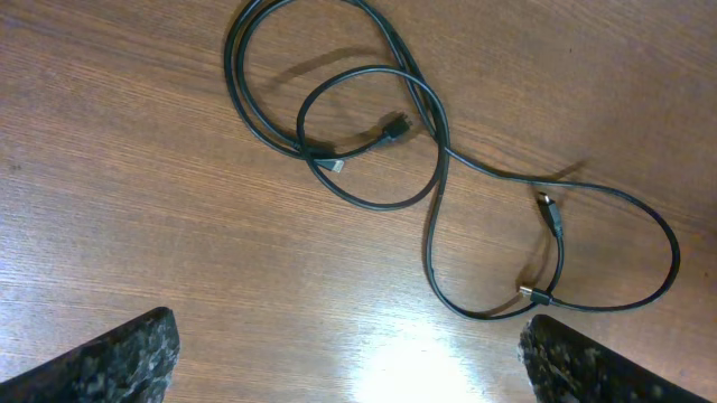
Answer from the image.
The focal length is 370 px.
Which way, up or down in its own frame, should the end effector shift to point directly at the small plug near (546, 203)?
To aim directly at the small plug near (546, 203), the end effector must shift, in its own frame, down.
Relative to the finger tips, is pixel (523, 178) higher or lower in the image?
In the image, pixel (523, 178) appears higher than the finger tips.
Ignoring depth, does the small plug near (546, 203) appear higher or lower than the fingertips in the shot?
In the shot, the small plug near (546, 203) appears higher than the fingertips.
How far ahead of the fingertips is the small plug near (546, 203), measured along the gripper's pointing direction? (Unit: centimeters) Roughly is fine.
The axial distance from the jaws to the small plug near (546, 203) is 27 cm.
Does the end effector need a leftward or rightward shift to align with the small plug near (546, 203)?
Relative to the gripper, the small plug near (546, 203) is on the right.
